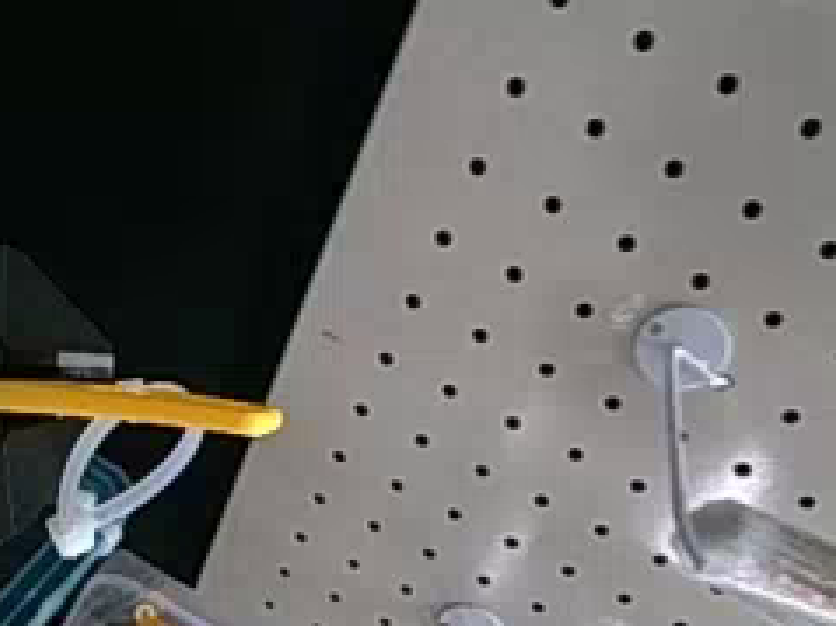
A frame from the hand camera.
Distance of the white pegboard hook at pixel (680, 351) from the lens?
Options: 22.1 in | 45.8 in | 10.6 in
10.6 in
